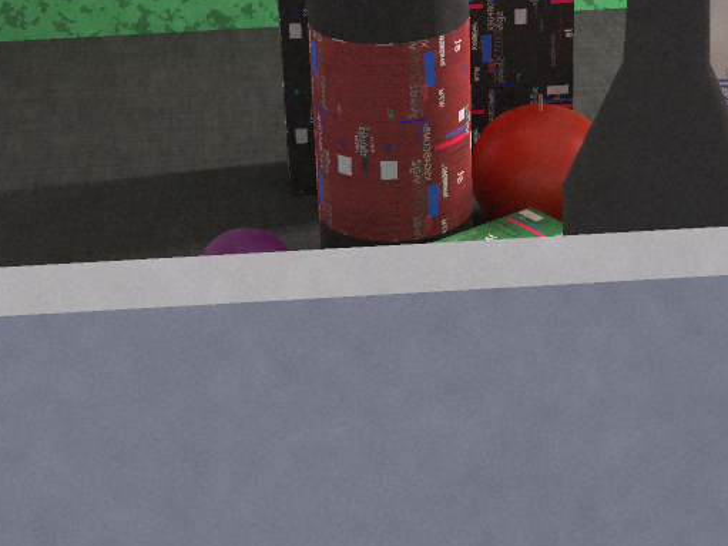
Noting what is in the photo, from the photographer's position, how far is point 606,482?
347 millimetres

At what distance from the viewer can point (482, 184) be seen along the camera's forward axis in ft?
3.47

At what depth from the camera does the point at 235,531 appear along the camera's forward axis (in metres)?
0.35

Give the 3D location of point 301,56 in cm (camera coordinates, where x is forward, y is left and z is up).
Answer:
(110.9, 3.9, 13.3)

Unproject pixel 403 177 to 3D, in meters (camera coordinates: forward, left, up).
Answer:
(0.979, -0.022, 0.052)

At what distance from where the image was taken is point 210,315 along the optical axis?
32.7cm

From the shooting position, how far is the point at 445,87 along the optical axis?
3.172ft

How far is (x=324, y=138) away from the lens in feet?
3.25

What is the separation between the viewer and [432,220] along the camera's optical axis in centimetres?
99.6

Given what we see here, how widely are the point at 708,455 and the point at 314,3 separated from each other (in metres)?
0.65

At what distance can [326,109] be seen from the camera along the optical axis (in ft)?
3.21

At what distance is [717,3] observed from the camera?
1053 millimetres

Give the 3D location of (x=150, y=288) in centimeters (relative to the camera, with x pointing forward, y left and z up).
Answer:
(33.2, 3.9, -0.3)
